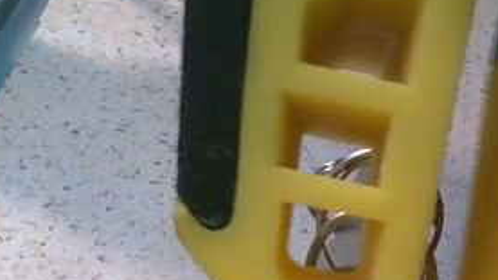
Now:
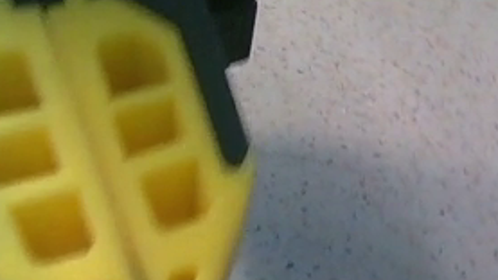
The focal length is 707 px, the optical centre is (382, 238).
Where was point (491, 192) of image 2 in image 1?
out of view
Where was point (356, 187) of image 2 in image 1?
out of view
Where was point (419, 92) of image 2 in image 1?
out of view
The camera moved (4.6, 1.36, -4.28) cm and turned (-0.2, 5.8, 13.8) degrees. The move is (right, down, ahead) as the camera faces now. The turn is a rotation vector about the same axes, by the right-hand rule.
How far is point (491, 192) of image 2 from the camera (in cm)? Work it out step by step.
Match in image 1: out of view, so can't triangulate
Depth ≈ 37.5 cm
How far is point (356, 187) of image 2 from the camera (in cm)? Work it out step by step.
Match in image 1: out of view, so can't triangulate
Depth ≈ 36.4 cm
